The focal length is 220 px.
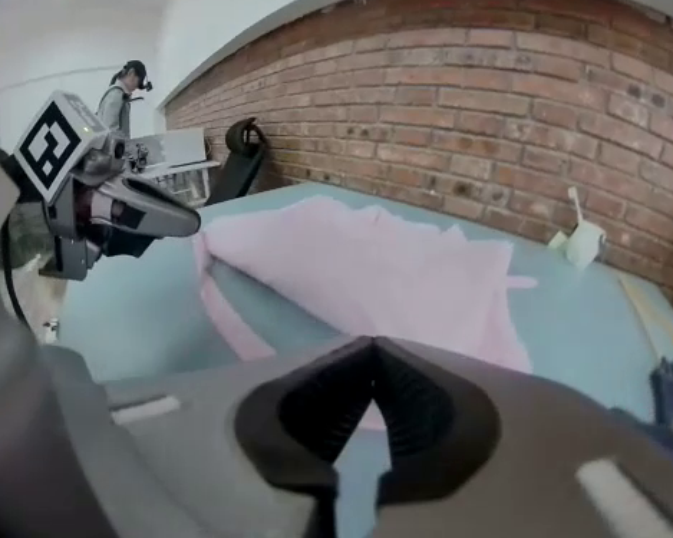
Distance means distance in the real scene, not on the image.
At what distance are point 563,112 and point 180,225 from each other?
72.0 centimetres

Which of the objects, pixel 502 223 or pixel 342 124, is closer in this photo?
pixel 502 223

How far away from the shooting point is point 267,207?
57.5 cm

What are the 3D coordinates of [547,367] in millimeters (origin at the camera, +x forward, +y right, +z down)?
(168, 225, 124)

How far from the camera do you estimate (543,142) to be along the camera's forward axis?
30.3cm

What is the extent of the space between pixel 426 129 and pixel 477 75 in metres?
0.20

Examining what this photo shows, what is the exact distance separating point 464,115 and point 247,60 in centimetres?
117.7

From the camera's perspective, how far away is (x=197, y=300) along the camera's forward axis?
0.914 ft

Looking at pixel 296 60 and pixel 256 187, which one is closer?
pixel 296 60

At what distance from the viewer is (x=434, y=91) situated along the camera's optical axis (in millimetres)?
412

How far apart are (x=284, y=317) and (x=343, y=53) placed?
812 mm

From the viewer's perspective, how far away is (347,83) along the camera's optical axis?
22.02 inches

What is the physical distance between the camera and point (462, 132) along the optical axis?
420mm

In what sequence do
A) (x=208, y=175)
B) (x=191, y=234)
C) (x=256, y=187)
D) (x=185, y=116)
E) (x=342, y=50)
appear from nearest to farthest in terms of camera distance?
(x=191, y=234) < (x=342, y=50) < (x=256, y=187) < (x=208, y=175) < (x=185, y=116)

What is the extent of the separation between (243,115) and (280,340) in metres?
1.30

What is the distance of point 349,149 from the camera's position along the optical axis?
674 millimetres

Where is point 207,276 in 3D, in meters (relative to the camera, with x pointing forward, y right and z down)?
(0.319, -0.197, 0.016)

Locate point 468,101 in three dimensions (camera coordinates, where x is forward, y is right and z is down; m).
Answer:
(0.371, 0.319, -0.413)

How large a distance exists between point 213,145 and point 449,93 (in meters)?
1.69

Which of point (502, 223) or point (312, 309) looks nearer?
point (312, 309)

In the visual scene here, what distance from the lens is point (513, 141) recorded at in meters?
0.35

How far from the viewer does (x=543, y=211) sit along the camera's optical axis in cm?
37.2

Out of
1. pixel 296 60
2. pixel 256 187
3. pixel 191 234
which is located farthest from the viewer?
pixel 256 187
